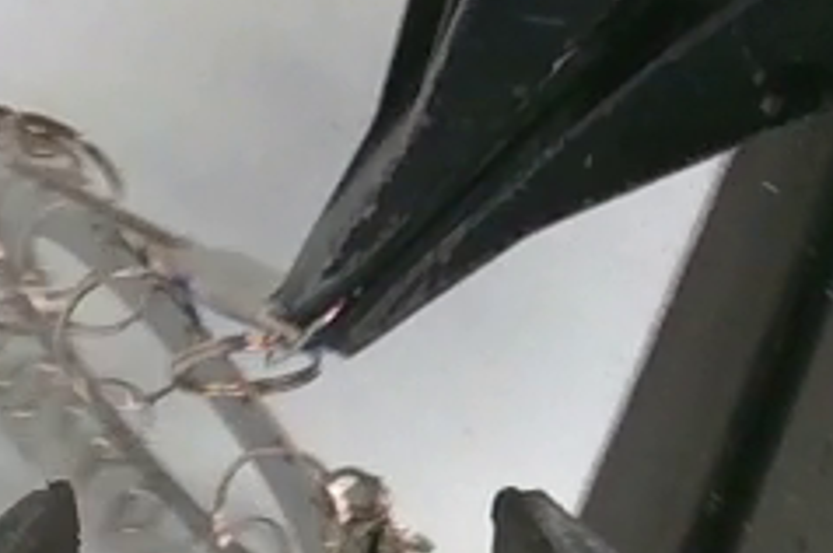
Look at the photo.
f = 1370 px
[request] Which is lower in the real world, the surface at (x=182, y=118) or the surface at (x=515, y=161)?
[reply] the surface at (x=182, y=118)
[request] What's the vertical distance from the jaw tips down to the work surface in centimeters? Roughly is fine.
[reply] about 19 cm
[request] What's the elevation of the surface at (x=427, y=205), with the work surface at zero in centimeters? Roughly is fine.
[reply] about 18 cm
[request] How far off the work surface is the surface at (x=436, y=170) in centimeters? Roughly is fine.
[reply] about 19 cm
